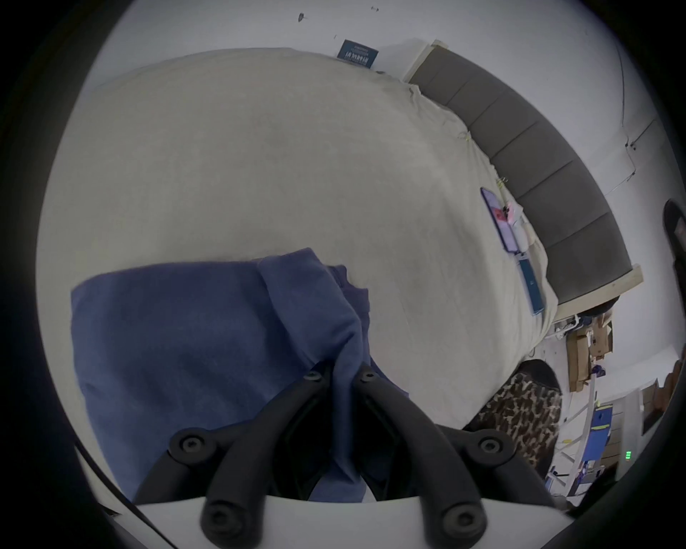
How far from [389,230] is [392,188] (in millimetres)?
69

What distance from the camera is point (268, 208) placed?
167 millimetres

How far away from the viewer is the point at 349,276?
17.8 cm

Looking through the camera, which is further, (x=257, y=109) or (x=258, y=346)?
(x=257, y=109)

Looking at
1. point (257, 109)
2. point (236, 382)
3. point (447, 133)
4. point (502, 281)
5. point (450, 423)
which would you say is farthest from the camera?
point (447, 133)

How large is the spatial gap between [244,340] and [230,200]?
0.392 ft

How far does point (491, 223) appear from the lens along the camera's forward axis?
13.55 inches

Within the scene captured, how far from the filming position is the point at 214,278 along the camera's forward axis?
13.2 cm

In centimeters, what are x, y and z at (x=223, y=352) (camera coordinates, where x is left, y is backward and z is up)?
(8.5, -12.1, -5.5)

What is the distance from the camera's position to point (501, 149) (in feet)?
1.371

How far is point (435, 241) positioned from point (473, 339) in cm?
13.9

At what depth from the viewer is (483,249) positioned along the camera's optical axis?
292 millimetres

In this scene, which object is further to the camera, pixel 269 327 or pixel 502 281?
pixel 502 281

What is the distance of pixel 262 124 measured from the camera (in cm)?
19.9

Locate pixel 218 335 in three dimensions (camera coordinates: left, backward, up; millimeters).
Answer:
(89, -122, -43)

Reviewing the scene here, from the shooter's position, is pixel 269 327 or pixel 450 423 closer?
pixel 269 327

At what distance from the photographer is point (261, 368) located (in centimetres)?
12.9

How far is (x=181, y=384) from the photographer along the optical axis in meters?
0.100

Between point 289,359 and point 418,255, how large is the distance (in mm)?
173

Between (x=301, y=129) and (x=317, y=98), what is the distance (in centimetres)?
13.0

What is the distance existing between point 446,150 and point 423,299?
39.2 cm

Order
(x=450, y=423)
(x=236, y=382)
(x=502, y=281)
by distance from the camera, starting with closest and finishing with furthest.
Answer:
(x=236, y=382) < (x=450, y=423) < (x=502, y=281)

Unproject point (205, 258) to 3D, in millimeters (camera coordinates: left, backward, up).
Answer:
(107, -133, 13)
